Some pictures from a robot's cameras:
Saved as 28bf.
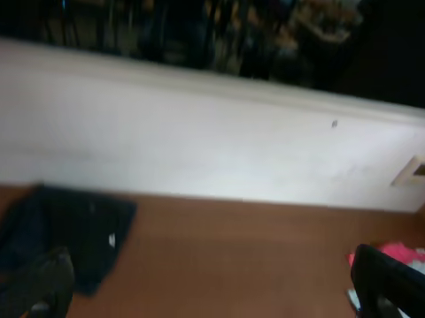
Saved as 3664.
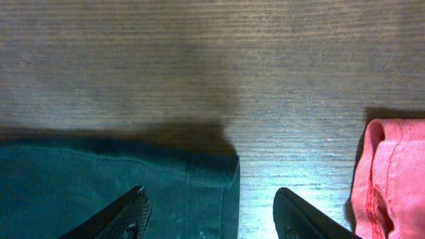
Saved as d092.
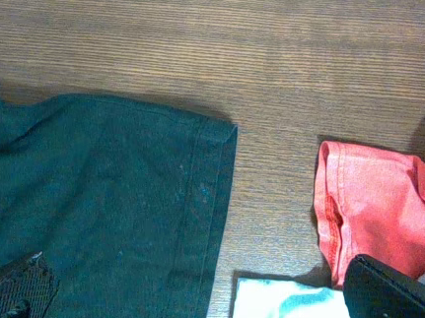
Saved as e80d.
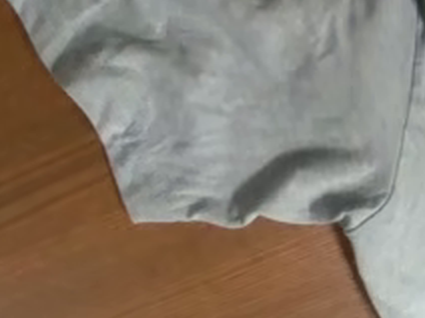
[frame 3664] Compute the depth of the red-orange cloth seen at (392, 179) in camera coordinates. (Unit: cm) 13.0 centimetres
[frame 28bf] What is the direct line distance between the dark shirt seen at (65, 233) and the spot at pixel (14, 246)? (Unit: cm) 9.8 centimetres
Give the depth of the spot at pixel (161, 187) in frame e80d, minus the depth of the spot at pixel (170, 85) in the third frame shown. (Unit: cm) 6.4 centimetres
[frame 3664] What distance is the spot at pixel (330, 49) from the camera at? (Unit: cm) 11.8 centimetres
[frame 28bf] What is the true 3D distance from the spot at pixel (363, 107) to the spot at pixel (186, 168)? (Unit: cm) 50.7 centimetres
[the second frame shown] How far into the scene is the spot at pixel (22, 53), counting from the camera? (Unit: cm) 12.0 centimetres
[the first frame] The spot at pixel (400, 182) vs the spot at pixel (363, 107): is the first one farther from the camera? Yes
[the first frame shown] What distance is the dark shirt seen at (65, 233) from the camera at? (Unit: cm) 66.0 centimetres
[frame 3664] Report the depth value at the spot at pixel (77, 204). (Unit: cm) 13.6 centimetres
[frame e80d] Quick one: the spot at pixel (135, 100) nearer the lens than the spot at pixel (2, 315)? Yes
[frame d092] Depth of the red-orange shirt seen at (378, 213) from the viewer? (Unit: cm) 26.9 centimetres
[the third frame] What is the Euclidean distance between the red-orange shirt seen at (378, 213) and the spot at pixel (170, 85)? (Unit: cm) 20.1 centimetres
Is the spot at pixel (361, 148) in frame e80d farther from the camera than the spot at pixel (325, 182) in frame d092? Yes
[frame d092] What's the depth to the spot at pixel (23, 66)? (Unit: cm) 24.8 centimetres
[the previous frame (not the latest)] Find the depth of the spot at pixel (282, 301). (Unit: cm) 25.3 centimetres
